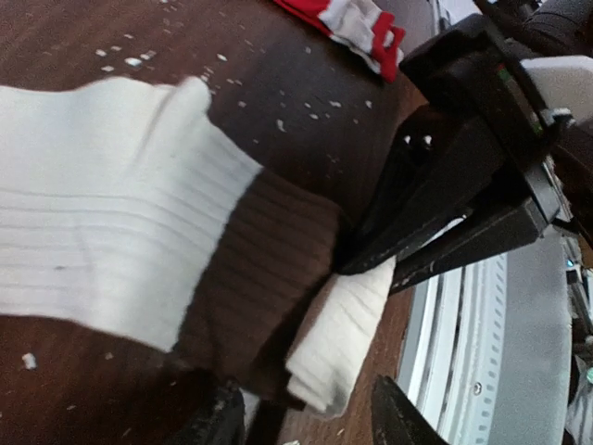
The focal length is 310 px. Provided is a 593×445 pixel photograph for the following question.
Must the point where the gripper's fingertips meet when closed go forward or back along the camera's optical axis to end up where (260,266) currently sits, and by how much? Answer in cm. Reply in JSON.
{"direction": "forward", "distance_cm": 2.0}

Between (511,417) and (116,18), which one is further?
(511,417)

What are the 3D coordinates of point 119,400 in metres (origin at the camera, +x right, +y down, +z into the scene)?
(-0.060, 0.054, 0.078)

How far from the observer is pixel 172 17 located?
0.399 ft

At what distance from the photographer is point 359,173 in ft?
0.552

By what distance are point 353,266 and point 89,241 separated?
0.302 ft

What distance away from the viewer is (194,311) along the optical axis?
0.100m

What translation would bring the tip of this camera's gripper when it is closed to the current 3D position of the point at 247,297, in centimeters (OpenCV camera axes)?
(-2.1, -2.9, 1.5)

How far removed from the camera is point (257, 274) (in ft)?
0.366

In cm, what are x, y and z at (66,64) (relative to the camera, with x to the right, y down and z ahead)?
(-9.7, -6.8, 8.8)

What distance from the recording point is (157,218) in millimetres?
98

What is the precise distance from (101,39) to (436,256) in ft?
0.552

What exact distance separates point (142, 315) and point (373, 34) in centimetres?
23.1

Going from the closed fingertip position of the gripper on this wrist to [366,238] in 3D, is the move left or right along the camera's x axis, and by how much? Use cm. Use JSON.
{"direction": "right", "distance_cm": 2.2}

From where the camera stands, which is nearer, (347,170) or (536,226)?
(536,226)

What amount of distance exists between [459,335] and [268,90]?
19.5 centimetres

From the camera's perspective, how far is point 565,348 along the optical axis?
0.408m

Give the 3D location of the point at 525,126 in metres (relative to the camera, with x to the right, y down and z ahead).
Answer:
(0.073, -0.035, 0.082)

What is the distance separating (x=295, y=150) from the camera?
0.477 ft

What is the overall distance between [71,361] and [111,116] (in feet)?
0.282

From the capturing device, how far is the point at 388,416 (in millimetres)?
74

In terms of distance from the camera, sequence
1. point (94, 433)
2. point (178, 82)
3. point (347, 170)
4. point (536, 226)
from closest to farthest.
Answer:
point (94, 433) → point (536, 226) → point (178, 82) → point (347, 170)

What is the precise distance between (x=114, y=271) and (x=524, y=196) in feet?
0.466

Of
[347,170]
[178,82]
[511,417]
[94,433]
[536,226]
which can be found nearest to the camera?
[94,433]

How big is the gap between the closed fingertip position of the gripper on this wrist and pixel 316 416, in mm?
35

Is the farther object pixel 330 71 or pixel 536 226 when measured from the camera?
pixel 330 71

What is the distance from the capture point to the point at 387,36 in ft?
0.692
